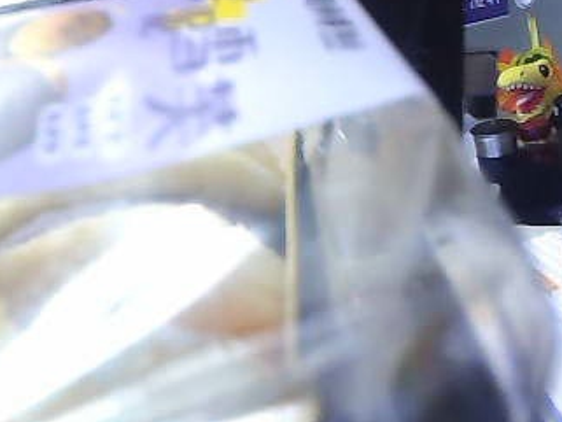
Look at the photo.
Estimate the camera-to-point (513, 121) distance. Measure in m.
1.4 metres
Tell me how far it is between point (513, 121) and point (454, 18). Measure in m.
1.3 metres
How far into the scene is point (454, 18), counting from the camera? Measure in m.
0.2 metres
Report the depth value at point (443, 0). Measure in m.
0.2 metres
